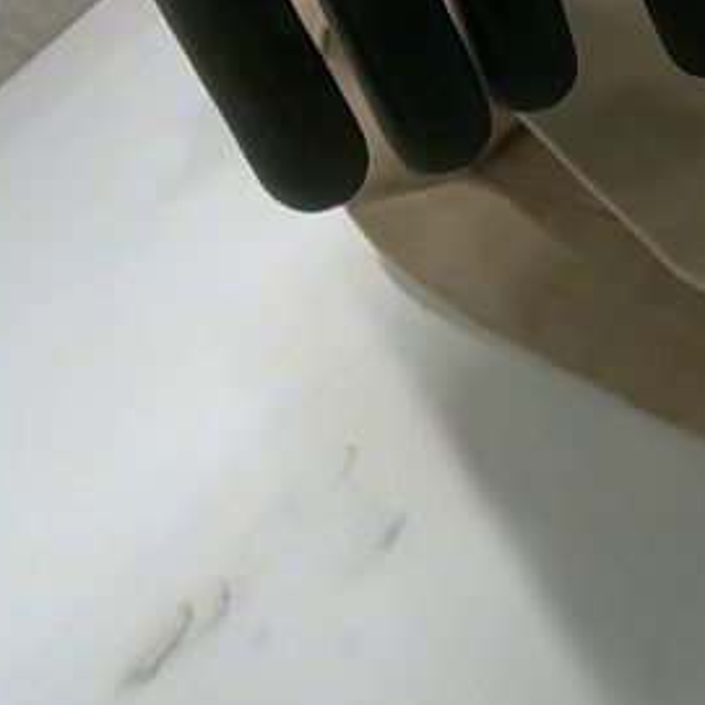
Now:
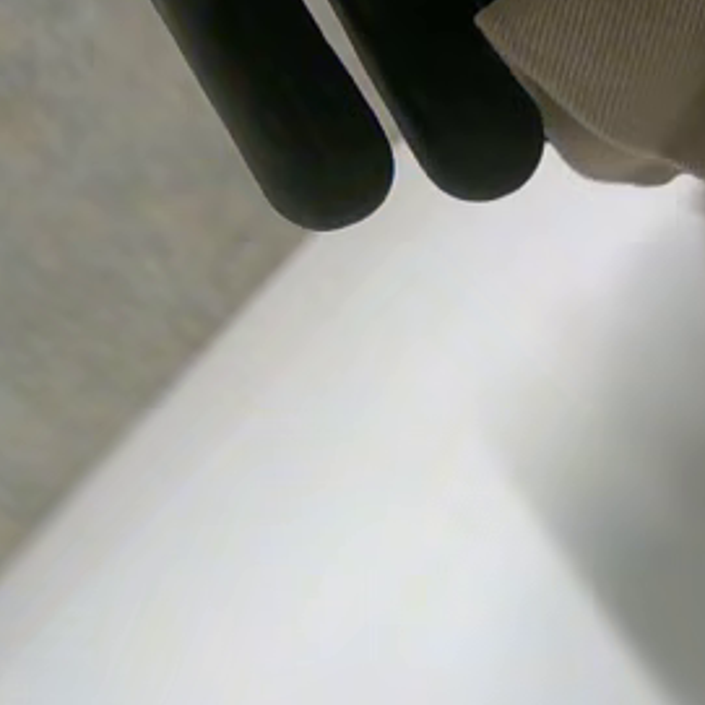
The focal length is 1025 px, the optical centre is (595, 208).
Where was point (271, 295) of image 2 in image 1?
[92, 16]
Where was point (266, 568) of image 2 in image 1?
[62, 194]
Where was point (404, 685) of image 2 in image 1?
[141, 240]
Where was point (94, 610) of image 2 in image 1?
out of view
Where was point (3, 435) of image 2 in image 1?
out of view
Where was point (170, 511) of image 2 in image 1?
out of view
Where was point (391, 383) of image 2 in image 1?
[171, 75]
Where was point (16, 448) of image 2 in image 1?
out of view
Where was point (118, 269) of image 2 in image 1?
out of view
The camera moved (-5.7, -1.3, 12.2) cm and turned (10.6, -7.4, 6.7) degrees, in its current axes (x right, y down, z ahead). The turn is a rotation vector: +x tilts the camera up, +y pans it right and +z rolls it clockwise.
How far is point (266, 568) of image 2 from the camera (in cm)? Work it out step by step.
Match in image 1: (62, 194)
Lens distortion: small
Corrected for the turn = (62, 194) rotated by (-10.6, 7.4, -6.7) degrees = (225, 434)
Shift in y = 434 - 568 = -134 px
Pixels from centre = 434 - 208 = 226 px
Depth = (focal length · move down - pixels from centre · move ahead) / shift = (1025 · (-1.3) - 226 · 12.2) / (-134) = (-1332.5 - 2757.2) / (-134) = -4089.7 / (-134) = 30.5 cm
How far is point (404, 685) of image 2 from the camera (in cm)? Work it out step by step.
Match in image 1: (141, 240)
Lens distortion: small
Corrected for the turn = (141, 240) rotated by (-10.6, 7.4, -6.7) degrees = (299, 472)
Shift in y = 472 - 685 = -213 px
Pixels from centre = 472 - 208 = 264 px
Depth = (focal length · move down - pixels from centre · move ahead) / shift = (1025 · (-1.3) - 264 · 12.2) / (-213) = (-1332.5 - 3220.8) / (-213) = -4553.3 / (-213) = 21.4 cm
